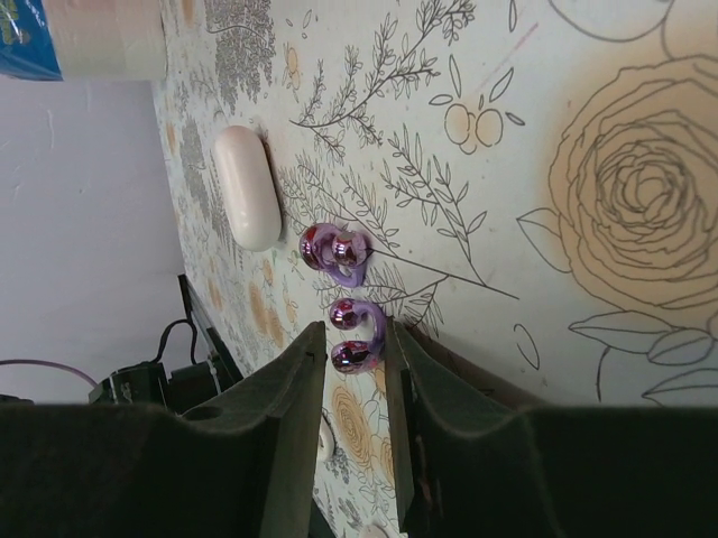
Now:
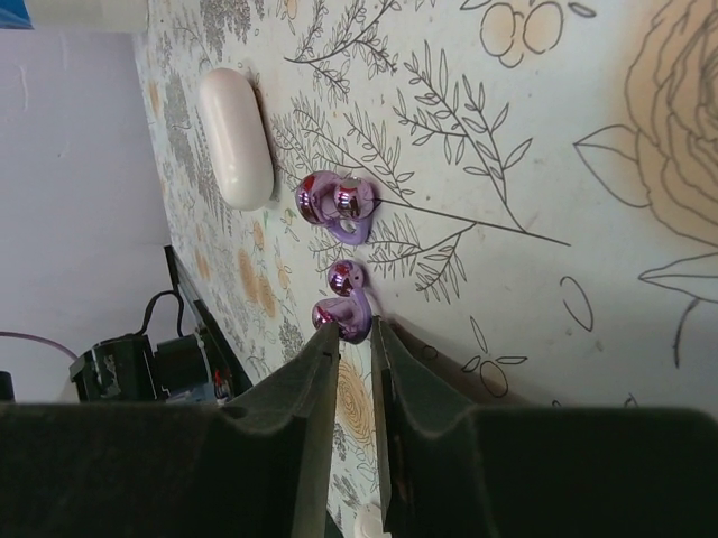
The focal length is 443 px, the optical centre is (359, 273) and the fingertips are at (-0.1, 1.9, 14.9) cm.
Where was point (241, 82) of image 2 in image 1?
[252, 138]
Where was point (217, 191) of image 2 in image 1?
[229, 230]
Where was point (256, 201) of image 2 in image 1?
[265, 243]
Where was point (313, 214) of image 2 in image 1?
[315, 261]
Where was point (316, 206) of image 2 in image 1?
[317, 254]
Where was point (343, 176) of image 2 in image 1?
[341, 227]
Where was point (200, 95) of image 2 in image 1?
[215, 147]
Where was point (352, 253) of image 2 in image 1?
[350, 294]
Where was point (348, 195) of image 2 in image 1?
[344, 246]
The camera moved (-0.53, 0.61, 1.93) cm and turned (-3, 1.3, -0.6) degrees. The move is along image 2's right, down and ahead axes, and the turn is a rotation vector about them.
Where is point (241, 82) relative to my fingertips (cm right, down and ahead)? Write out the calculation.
In image 1: (252, 138)
Lens distortion: small
Without the rotation = (252, 138) rotated by (3, -1.3, 0.6) degrees = (241, 110)
Parallax in y = 110 - 82 = 28 px
Pixels from centre = 110 - 273 = -163 px
Depth = (focal length · move down - pixels from centre · move ahead) / parallax = (443 · 0.61 - (-163) · 1.93) / 28 = (270.23 - (-314.59)) / 28 = 584.82 / 28 = 20.9 cm
Right of the camera = (x - centre x) · depth / focal length = (241 - 359) · 20.9 / 443 = -5.6 cm
Down from the camera = (y - centre y) · depth / focal length = (82 - 273) · 20.9 / 443 = -9.0 cm
From the fingertips = (right, down, depth) - fingertips = (-5.6, -9.0, 20.9) - (-0.1, 1.9, 14.9) = (-5.5, -10.9, 6.0) cm
Would the fingertips close on that exact spot? no
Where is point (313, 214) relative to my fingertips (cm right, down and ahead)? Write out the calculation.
In image 1: (315, 261)
Lens distortion: small
Without the rotation = (315, 261) rotated by (3, -1.3, 0.6) degrees = (305, 237)
Parallax in y = 237 - 214 = 23 px
Pixels from centre = 237 - 273 = -36 px
Depth = (focal length · move down - pixels from centre · move ahead) / parallax = (443 · 0.61 - (-36) · 1.93) / 23 = (270.23 - (-69.48)) / 23 = 339.71 / 23 = 14.8 cm
Right of the camera = (x - centre x) · depth / focal length = (313 - 359) · 14.8 / 443 = -1.5 cm
Down from the camera = (y - centre y) · depth / focal length = (214 - 273) · 14.8 / 443 = -2.0 cm
From the fingertips = (right, down, depth) - fingertips = (-1.5, -2.0, 14.8) - (-0.1, 1.9, 14.9) = (-1.4, -3.9, -0.1) cm
Would the fingertips close on that exact spot? no
